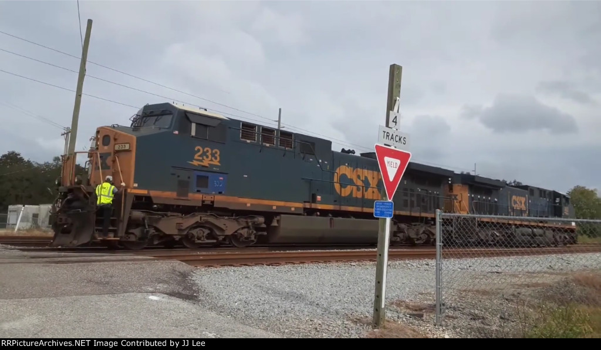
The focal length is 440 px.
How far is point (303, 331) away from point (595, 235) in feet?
14.5

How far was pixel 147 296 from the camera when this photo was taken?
243 inches

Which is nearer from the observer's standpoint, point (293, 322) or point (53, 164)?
point (293, 322)

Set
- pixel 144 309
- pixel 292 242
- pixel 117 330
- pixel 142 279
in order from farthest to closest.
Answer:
pixel 292 242 → pixel 142 279 → pixel 144 309 → pixel 117 330

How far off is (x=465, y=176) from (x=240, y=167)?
12.7 metres

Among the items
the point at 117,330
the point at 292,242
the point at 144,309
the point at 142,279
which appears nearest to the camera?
the point at 117,330

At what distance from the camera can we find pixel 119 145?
1112cm

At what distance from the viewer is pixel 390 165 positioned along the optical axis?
5656 millimetres

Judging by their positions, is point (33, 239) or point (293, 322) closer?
point (293, 322)

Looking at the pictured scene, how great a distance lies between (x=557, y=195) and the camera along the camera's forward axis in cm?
2944

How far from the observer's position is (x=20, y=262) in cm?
795

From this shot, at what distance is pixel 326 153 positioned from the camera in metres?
15.7

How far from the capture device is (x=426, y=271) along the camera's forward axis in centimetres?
1105

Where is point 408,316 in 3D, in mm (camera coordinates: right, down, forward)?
(1514, 1992, 6250)

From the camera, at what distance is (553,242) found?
24453mm

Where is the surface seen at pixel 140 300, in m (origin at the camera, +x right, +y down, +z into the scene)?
(-2.12, 1.67, 5.89)

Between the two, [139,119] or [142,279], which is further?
[139,119]

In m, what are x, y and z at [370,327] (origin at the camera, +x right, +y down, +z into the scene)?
(0.86, 1.87, 5.45)

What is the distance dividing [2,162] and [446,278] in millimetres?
53678

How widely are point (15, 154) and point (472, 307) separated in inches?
2216

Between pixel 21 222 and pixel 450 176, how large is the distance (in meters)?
25.6

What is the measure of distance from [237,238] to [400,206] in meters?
7.54

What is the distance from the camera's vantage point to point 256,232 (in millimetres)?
13336
